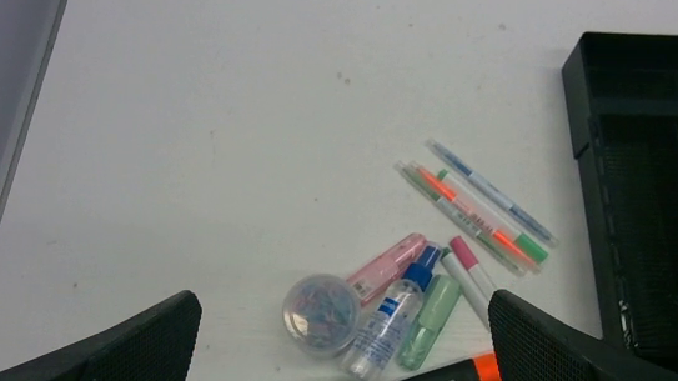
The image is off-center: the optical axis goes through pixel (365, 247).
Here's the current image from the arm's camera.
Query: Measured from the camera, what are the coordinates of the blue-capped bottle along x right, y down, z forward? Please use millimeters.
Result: (10, 73, 383)
